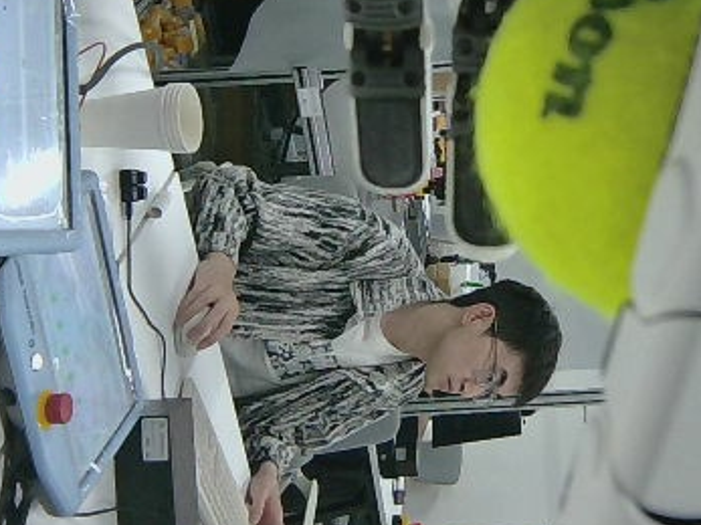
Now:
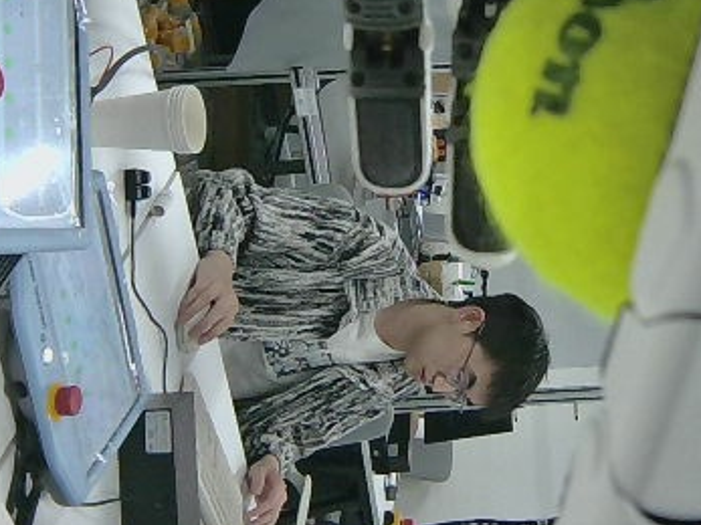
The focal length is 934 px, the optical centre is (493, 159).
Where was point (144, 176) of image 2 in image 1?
[140, 177]
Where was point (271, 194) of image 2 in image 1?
[274, 192]
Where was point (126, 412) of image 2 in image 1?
[121, 420]
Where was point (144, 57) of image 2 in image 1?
[139, 55]
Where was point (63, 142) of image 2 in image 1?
[50, 140]
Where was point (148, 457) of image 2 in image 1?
[145, 465]
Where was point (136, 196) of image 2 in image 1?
[132, 197]
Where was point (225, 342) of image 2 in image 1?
[226, 342]
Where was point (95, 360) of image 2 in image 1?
[88, 366]
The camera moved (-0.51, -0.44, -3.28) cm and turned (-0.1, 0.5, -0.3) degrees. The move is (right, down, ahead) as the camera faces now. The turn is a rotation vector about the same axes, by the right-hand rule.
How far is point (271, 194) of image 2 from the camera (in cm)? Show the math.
Match in image 1: (274, 192)
Lens distortion: small
With the camera's turn undone = (274, 192) rotated by (0.1, -0.5, 0.3) degrees = (265, 189)
Disparity in x = 265 - 271 = -6 px, too small to triangulate
Depth ~ 179.4 cm
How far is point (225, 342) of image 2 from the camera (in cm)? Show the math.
Match in image 1: (226, 342)
Lens distortion: small
With the camera's turn undone = (226, 342) rotated by (0.1, -0.5, 0.3) degrees = (216, 339)
Disparity in x = 216 - 225 = -9 px, too small to triangulate
Depth ~ 177.5 cm
